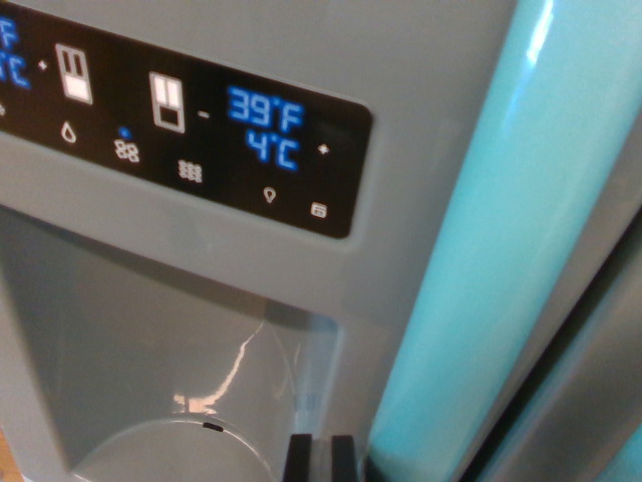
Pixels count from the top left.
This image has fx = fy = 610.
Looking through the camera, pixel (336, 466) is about 5 inches away.
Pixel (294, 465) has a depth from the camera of 5 inches.
